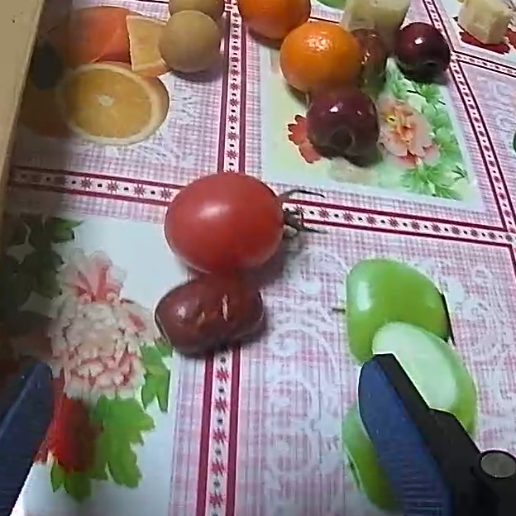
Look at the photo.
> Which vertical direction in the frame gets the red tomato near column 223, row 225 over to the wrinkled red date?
down
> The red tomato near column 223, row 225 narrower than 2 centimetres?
no
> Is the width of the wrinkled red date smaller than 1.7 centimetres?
no
